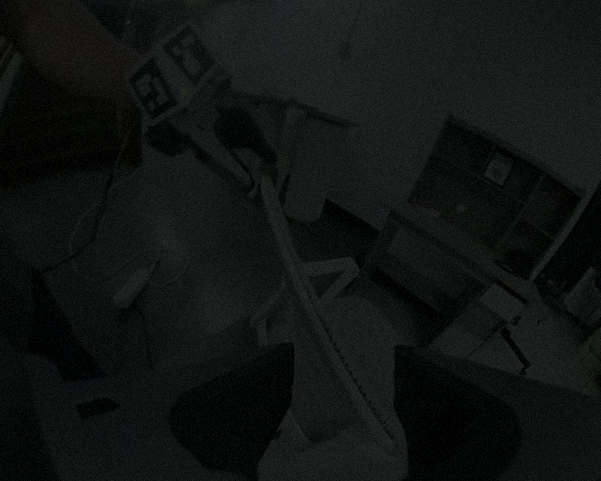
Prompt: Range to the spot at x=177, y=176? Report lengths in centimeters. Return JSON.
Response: {"result_cm": 155}

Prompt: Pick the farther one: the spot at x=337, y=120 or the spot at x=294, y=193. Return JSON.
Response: {"result": "spot at x=294, y=193"}

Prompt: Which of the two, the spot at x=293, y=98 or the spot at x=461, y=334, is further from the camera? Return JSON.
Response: {"result": "spot at x=293, y=98"}

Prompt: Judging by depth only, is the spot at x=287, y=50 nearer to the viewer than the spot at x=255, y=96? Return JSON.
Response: {"result": false}

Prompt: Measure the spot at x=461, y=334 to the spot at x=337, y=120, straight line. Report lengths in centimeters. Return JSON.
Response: {"result_cm": 138}

